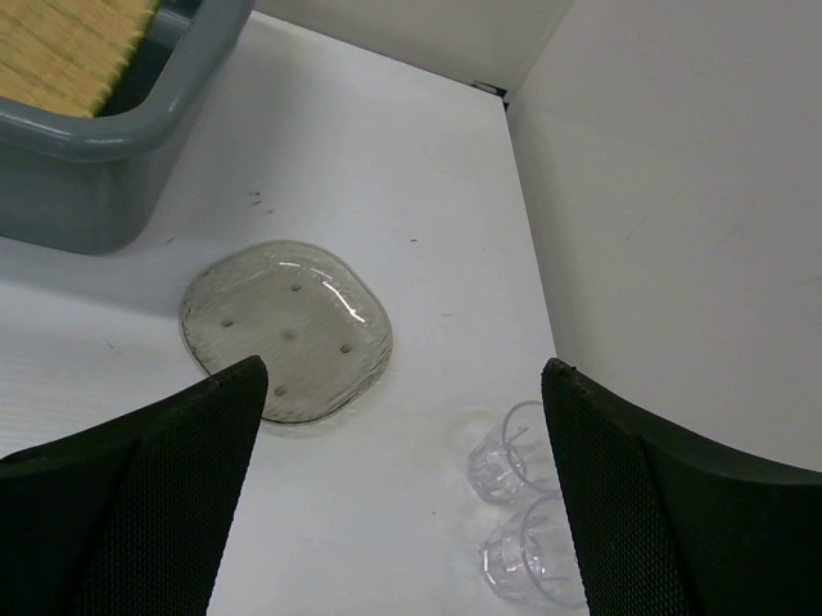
Prompt: What depth would a depth sensor at the camera report for the plastic bin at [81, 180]? A rough figure will do. Reply in plain English.
Response: Approximately 28 cm.

Prompt: Which side would I find the plastic bin on relative to my fingers, left or right? Reply in plain English.
Response: The plastic bin? left.

